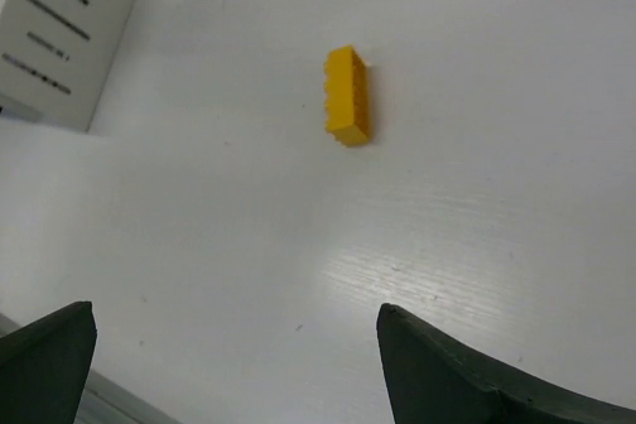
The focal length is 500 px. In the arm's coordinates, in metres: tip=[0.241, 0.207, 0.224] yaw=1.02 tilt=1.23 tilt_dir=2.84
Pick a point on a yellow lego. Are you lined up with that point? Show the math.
Yellow lego: at (347, 114)
Going straight down, the gripper lands at: (429, 357)
Gap right in the picture: about -0.031 m
Gap up in the picture: about 0.164 m
Picture right, in the arm's axes = (cos(yaw), sin(yaw)) = (cos(1.02), sin(1.02)) = (0.523, 0.852)
Picture up, in the arm's axes = (-sin(yaw), cos(yaw)) = (-0.852, 0.523)
Move = gap right * picture right + gap up * picture up = -0.031 * (0.523, 0.852) + 0.164 * (-0.852, 0.523) = (-0.156, 0.059) m
Target = tip + move = (0.241, 0.207) + (-0.156, 0.059) = (0.085, 0.266) m
Length of the move = sqrt((-0.156)^2 + 0.059^2) = 0.167 m
Lined up (within 0.02 m)? 0.167 >= 0.02, so no
